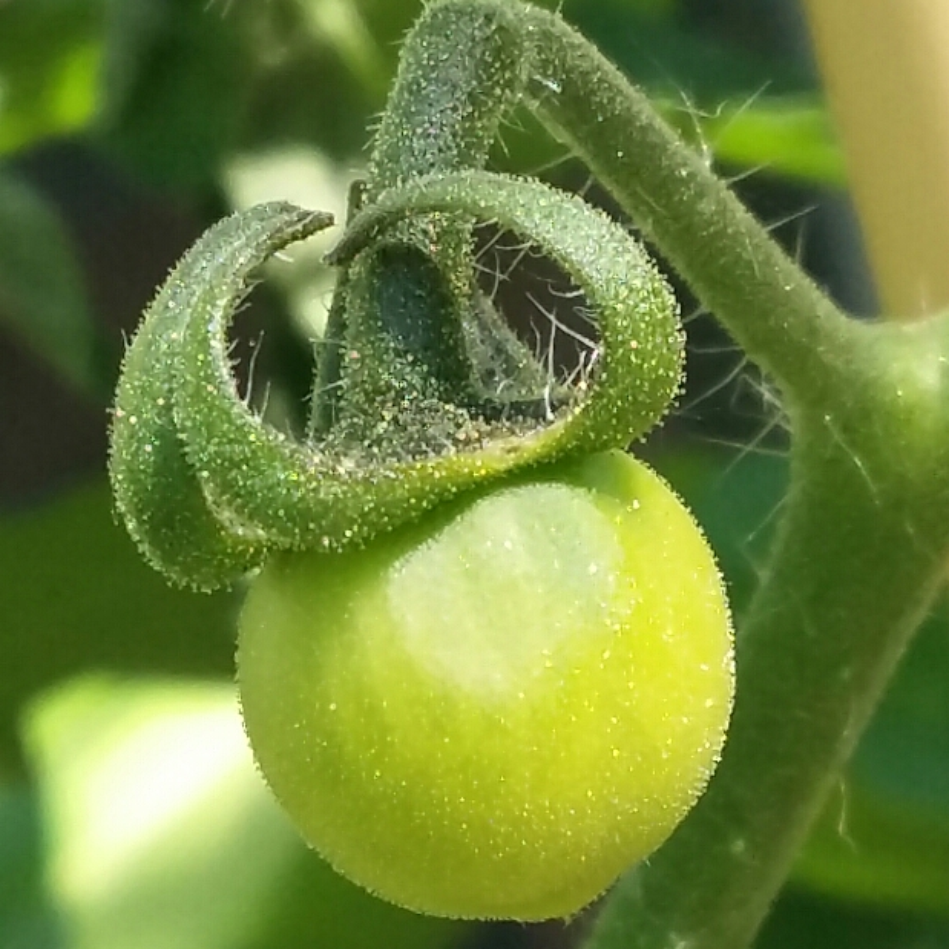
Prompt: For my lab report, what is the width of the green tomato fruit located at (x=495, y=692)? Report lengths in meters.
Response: 0.013 m.

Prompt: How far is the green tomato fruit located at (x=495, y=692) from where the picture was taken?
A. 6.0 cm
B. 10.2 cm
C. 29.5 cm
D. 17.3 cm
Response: A. 6.0 cm

